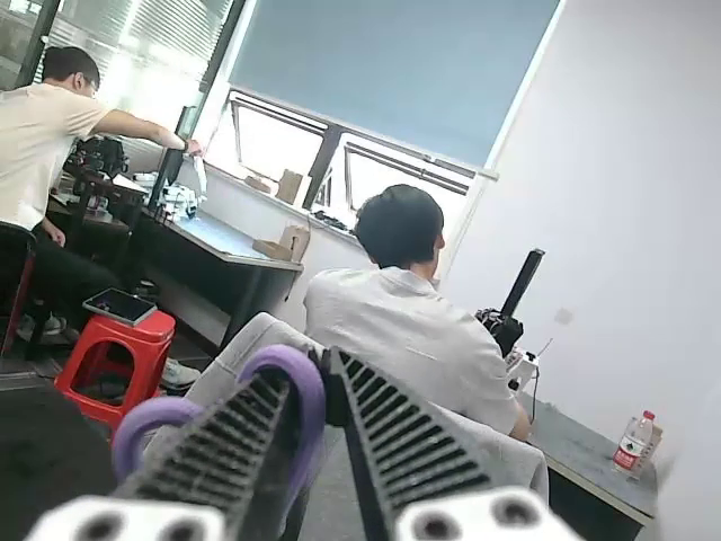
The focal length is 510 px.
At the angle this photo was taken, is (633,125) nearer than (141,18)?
Yes

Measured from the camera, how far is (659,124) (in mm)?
1833

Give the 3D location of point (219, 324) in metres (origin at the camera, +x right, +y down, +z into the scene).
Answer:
(-0.684, 0.299, 2.605)

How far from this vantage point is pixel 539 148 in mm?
2050

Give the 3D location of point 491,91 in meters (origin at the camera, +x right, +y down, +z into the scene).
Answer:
(0.602, -0.753, 2.218)

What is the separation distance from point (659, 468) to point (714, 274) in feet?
2.211

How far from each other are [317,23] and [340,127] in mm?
615

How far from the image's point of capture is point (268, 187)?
284.1 cm

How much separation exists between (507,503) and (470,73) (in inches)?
95.50

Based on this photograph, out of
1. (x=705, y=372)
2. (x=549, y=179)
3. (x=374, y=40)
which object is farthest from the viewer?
(x=374, y=40)

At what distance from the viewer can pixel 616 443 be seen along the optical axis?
5.932ft

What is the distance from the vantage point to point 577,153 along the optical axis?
1965 millimetres

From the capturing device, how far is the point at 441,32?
2.363 meters

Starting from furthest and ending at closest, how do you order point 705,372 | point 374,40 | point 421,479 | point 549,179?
1. point 374,40
2. point 549,179
3. point 705,372
4. point 421,479

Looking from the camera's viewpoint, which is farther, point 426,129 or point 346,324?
point 426,129

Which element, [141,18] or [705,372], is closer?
[705,372]

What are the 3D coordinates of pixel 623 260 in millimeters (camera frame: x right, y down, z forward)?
(970, -16, 1837)

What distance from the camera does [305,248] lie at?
261.0 cm

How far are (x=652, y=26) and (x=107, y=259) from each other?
7.999ft

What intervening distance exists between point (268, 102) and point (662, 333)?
2231mm

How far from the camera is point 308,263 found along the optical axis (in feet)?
8.509

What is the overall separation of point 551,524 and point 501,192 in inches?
84.19

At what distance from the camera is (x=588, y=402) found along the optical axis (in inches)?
72.69
